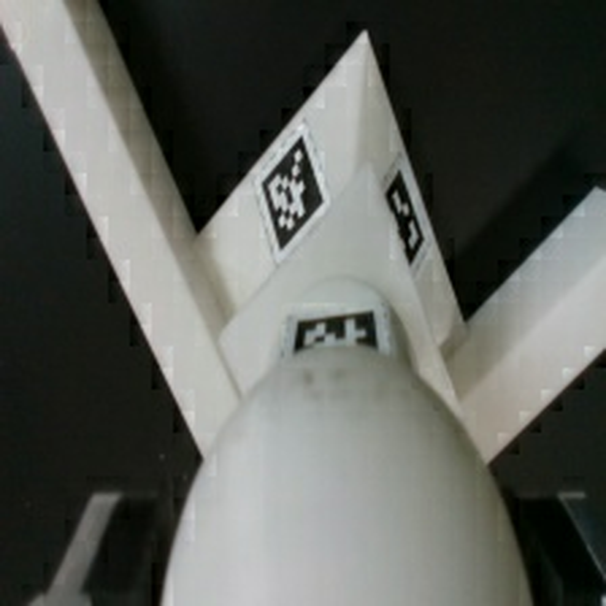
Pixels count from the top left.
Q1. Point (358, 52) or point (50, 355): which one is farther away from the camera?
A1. Point (50, 355).

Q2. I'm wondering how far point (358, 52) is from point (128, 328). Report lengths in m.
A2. 0.123 m.

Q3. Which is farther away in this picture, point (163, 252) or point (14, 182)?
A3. Point (14, 182).

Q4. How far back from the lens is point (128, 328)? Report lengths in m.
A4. 0.197 m.

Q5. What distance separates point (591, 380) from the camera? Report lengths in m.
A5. 0.204 m.

